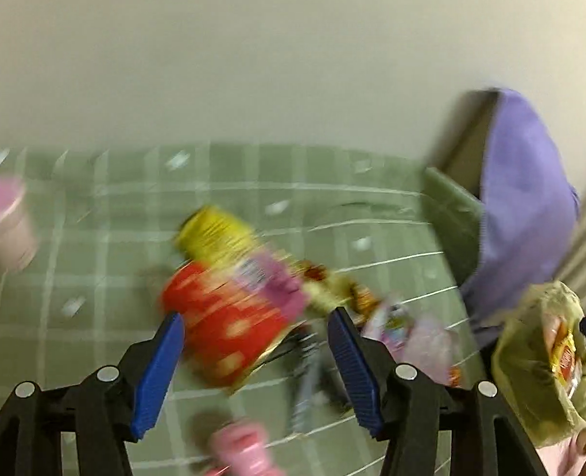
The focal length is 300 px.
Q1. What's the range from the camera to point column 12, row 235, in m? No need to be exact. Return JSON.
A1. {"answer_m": 0.16}

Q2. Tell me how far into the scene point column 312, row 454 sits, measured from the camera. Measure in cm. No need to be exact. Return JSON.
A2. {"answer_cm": 18}

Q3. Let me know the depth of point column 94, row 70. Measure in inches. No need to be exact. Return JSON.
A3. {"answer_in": 7}

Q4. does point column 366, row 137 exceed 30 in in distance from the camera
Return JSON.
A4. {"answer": false}

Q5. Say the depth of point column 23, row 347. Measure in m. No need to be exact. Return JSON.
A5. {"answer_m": 0.13}

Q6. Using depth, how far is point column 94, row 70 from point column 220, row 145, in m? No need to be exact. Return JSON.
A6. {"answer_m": 0.14}

